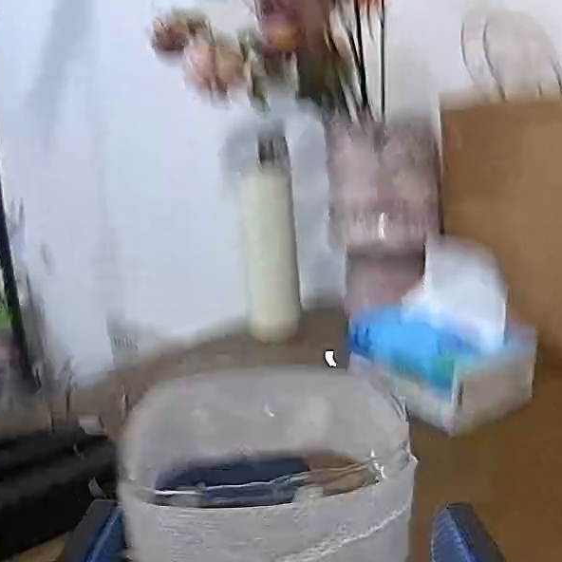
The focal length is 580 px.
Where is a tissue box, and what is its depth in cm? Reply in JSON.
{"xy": [458, 390], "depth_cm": 41.6}
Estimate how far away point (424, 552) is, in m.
0.300
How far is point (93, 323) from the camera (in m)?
1.534
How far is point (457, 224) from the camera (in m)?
0.603
